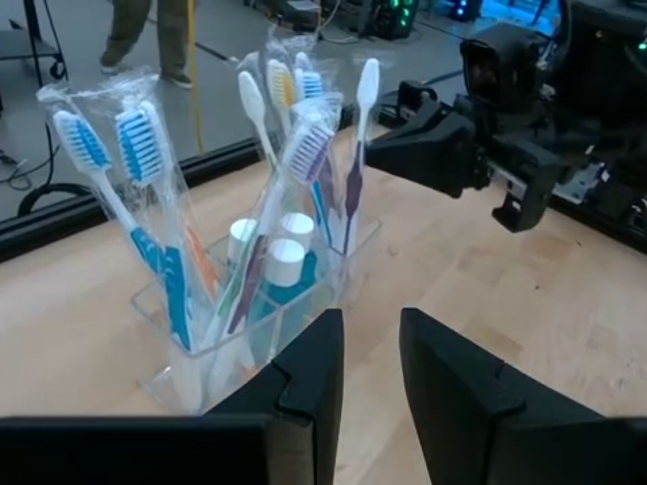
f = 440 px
What move in the plane perpendicular to the gripper's axis makes the tool tip face the toothbrush @ (84, 146) head-on?
Answer: Translate 12.3 cm to the left and 3.1 cm up.
